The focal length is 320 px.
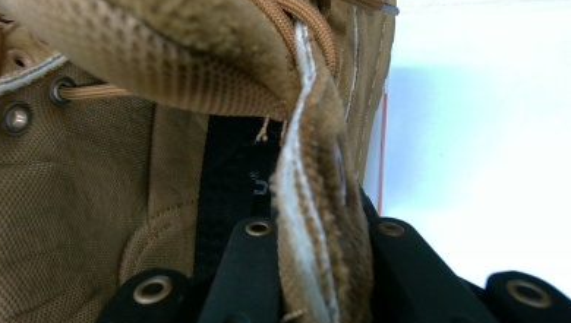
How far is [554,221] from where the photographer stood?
0.30m

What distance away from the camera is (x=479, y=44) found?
0.33 metres

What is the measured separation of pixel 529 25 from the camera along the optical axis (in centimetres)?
31.5

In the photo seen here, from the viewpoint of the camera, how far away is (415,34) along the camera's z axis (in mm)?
346

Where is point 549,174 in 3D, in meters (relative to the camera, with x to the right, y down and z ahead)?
(0.248, 0.012, 0.302)

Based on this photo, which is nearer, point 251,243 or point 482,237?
point 251,243

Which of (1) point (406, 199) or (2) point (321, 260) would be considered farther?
(1) point (406, 199)

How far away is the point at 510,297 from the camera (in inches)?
2.32

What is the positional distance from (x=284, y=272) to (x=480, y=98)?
337 millimetres

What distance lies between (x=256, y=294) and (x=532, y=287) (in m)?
0.05

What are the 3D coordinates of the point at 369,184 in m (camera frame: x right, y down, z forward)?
(0.091, 0.025, 0.347)

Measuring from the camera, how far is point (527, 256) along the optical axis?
0.30m

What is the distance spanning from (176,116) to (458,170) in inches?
11.30

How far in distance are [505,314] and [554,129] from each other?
13.05 inches

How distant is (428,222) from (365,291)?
11.78 inches

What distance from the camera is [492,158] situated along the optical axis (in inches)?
12.46

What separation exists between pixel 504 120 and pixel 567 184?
79mm

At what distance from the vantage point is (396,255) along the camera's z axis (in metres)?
0.07

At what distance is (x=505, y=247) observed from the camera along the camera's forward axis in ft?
1.01

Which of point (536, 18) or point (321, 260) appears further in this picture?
point (536, 18)

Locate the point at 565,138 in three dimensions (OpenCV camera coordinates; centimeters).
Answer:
(26.2, -2.2, 30.0)
